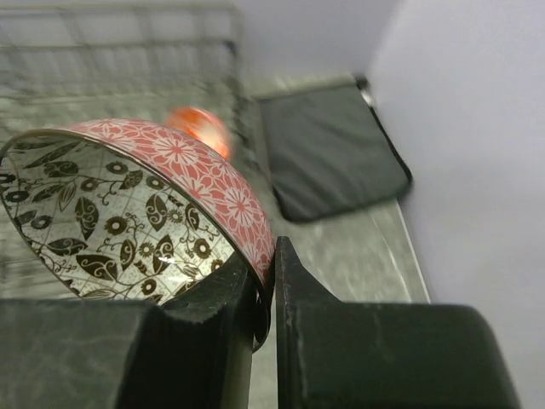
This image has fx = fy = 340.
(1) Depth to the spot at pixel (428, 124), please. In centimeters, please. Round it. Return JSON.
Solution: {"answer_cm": 55}
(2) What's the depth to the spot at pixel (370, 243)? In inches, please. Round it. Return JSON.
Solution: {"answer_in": 23}
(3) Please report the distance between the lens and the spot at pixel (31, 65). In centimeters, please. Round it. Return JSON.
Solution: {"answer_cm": 58}
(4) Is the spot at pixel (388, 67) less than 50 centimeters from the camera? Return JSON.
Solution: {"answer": false}
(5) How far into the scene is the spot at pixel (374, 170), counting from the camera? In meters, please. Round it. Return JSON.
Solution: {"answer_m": 0.63}
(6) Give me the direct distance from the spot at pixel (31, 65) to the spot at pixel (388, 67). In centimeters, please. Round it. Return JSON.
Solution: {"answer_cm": 65}
